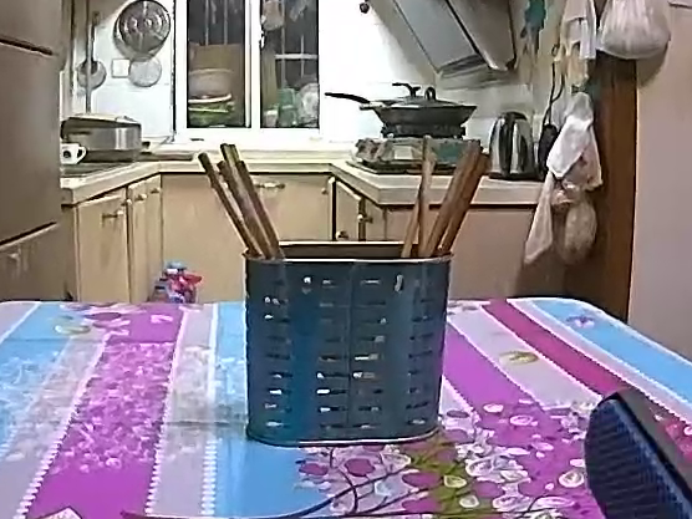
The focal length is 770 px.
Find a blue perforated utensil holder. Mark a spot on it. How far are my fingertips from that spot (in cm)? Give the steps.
Where the fingertips would meet: at (274, 376), depth ~ 13.1 cm
Blue perforated utensil holder: at (344, 325), depth ~ 52.9 cm
Ahead = object depth - fingertip depth = 52.9 - 13.1 = 39.8 cm
Right of the fingertips ~ 4.8 cm
Down from the fingertips ~ 7.0 cm
Distance = sqrt(ahead**2 + right**2 + down**2) = sqrt(39.8**2 + 4.8**2 + 7.0**2) = 40.7 cm
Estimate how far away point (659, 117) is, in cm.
167.0
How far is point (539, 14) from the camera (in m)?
2.249
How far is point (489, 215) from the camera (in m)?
1.952
